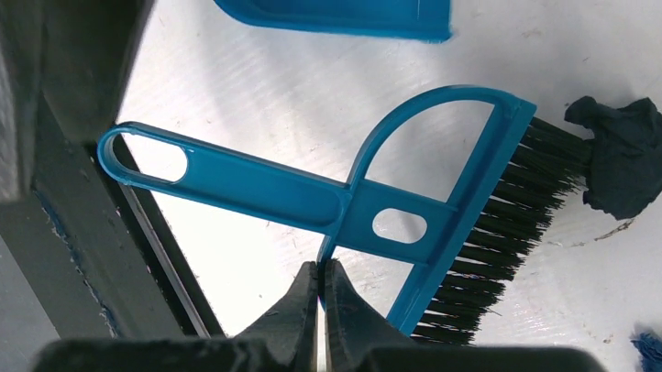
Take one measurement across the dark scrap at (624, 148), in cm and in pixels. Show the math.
Physical size: about 4.6 cm
Opposite edges: (615, 108), (639, 212)
Size in the image = sqrt((639 - 615)^2 + (212 - 108)^2) = 107 px
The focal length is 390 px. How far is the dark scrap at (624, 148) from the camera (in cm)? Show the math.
Depth = focal length * physical size / size in the image = 390 * 4.6 / 107 = 16.8 cm
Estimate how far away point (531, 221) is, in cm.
14.5
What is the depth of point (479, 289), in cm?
15.3
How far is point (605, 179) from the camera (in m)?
0.16
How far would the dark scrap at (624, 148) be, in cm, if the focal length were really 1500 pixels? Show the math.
Depth = focal length * physical size / size in the image = 1500 * 4.6 / 107 = 64.5 cm
